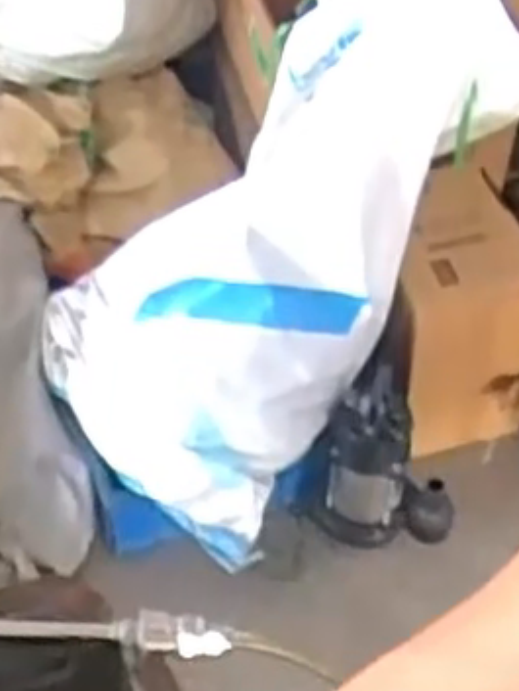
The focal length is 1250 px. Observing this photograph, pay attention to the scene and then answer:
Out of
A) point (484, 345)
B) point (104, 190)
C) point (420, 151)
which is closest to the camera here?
point (420, 151)

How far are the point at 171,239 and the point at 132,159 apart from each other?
362 mm

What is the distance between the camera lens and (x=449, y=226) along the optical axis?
1.49 m

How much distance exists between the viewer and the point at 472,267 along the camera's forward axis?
4.923 feet

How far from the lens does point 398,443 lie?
1.45 metres

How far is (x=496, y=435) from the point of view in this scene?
1649 millimetres

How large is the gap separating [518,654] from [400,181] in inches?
38.65

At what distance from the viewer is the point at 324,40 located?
1394 mm

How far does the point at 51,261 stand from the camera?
1.75 m

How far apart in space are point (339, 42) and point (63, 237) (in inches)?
21.55

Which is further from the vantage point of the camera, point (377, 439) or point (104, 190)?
point (104, 190)

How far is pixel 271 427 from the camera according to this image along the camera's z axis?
1382 mm

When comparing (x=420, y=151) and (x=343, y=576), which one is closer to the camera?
(x=420, y=151)

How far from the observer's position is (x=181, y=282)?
1.39m

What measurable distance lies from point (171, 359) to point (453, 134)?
1.324ft

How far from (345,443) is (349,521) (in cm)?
12.7

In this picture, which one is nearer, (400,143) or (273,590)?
(400,143)

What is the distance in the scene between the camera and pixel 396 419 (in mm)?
1448

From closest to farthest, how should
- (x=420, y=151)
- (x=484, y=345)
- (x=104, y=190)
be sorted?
1. (x=420, y=151)
2. (x=484, y=345)
3. (x=104, y=190)

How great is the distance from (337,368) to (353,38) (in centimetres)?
37.3

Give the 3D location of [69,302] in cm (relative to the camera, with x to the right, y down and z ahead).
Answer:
(-23.3, -5.4, 153.2)

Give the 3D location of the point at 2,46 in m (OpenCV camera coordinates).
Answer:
(-0.358, -0.416, 1.698)

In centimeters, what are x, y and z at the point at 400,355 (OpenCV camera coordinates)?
(16.1, 1.0, 143.9)
